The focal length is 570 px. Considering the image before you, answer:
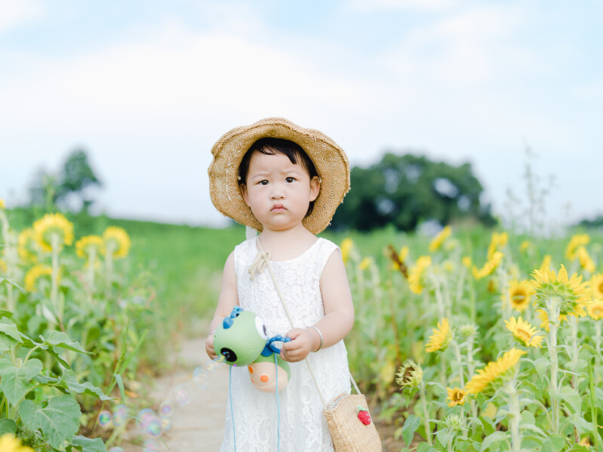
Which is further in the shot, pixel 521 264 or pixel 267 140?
pixel 521 264

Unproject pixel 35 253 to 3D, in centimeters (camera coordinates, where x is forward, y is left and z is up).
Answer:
(352, 167, -17)

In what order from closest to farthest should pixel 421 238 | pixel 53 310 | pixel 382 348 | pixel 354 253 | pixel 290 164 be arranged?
1. pixel 290 164
2. pixel 53 310
3. pixel 382 348
4. pixel 354 253
5. pixel 421 238

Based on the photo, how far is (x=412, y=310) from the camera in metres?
3.58

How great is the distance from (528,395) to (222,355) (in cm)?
108

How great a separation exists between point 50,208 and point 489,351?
101 inches

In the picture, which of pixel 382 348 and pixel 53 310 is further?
pixel 382 348

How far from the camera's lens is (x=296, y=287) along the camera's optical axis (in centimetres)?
205

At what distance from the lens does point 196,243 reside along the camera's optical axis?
44.9 feet

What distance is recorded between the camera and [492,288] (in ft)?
11.7

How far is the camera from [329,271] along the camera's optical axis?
2074 millimetres

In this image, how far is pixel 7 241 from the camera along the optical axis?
275cm

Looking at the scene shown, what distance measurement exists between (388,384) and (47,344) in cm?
211

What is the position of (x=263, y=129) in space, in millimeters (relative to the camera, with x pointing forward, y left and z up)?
(2005, 133, 340)

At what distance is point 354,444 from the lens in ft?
6.21

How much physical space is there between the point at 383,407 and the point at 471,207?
3472 centimetres

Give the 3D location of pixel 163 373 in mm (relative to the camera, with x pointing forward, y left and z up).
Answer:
(4040, 991, -1061)

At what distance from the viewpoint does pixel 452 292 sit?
3.42 m

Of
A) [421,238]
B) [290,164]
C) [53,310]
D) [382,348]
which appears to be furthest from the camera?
[421,238]

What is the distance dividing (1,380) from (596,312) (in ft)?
6.85

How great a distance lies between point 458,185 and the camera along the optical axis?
37.4 metres

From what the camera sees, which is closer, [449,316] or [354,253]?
[449,316]

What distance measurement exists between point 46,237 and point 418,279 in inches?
76.4
